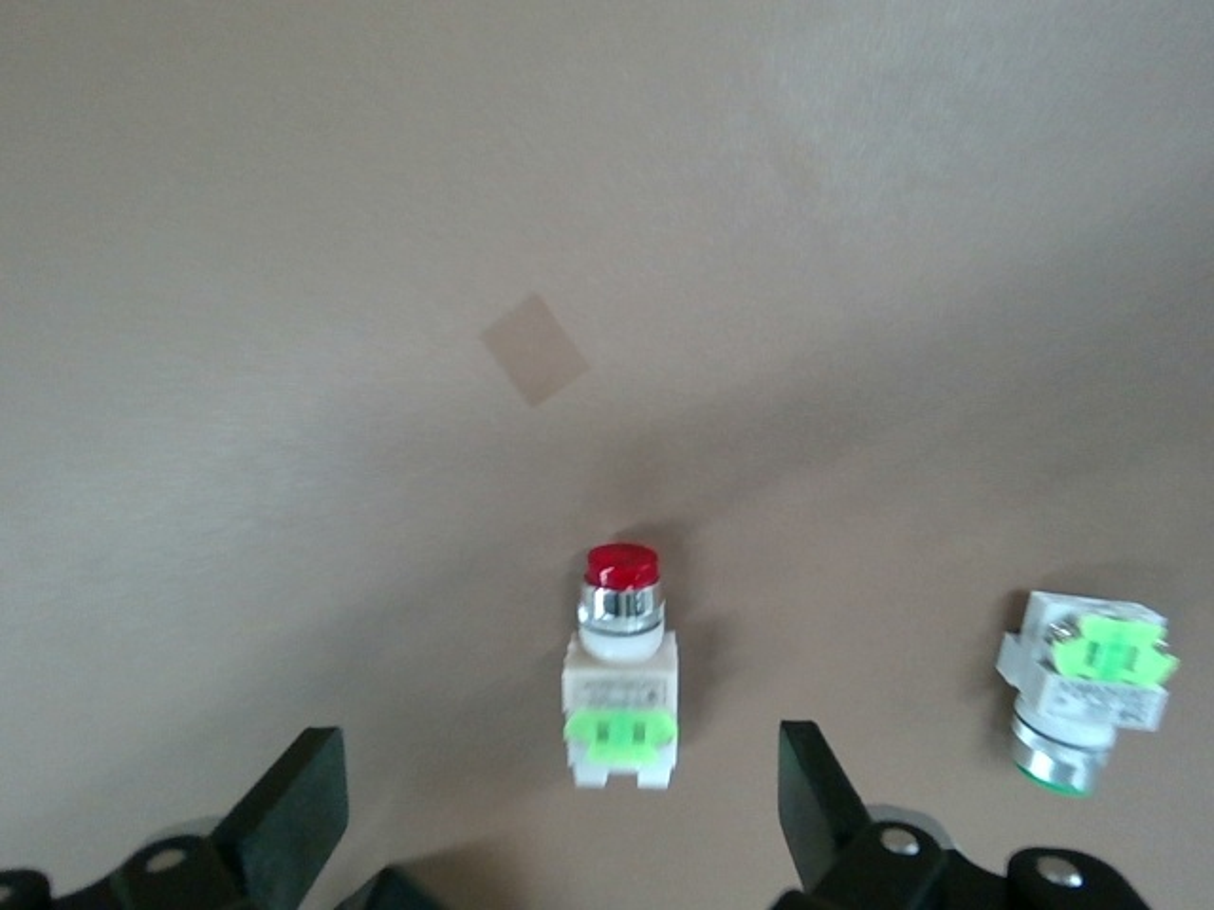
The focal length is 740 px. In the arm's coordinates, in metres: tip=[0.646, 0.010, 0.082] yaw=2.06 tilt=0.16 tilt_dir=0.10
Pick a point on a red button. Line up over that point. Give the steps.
Red button: pixel (621, 668)
Going straight down, the gripper lands at: (594, 605)
Gap right in the picture ≈ 0.008 m
Gap up in the picture ≈ -0.021 m
Picture right, in the arm's axes = (cos(yaw), sin(yaw)) = (cos(2.06), sin(2.06)) = (-0.470, 0.883)
Picture up, in the arm's axes = (-sin(yaw), cos(yaw)) = (-0.883, -0.470)
Move = gap right * picture right + gap up * picture up = 0.008 * (-0.470, 0.883) + (-0.021) * (-0.883, -0.470) = (0.015, 0.017) m
Goal = tip + move = (0.646, 0.010) + (0.015, 0.017) = (0.661, 0.027) m
Distance to move = sqrt(0.015^2 + 0.017^2) = 0.023 m
Lined up before moving (within 0.02 m)? 0.023 >= 0.02, so no
